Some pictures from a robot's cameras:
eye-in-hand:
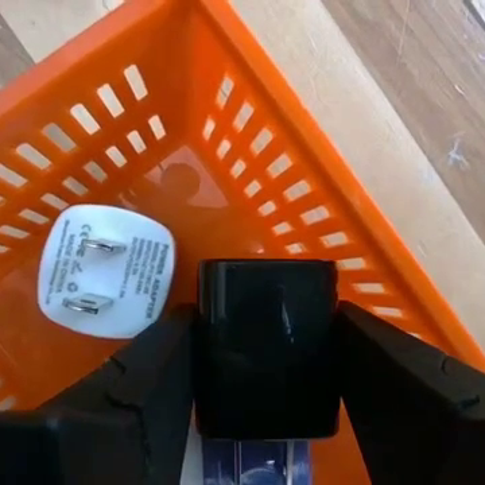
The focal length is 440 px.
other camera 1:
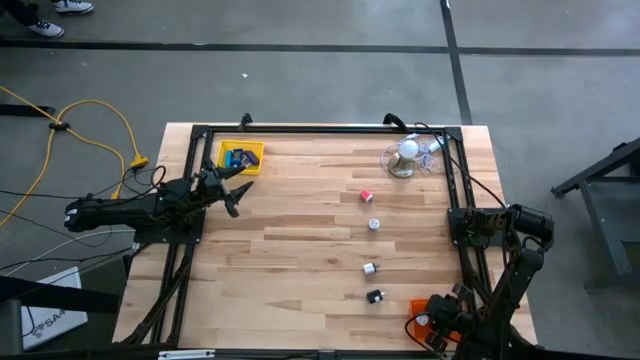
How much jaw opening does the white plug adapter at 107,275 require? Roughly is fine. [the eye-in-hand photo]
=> 0.03 m
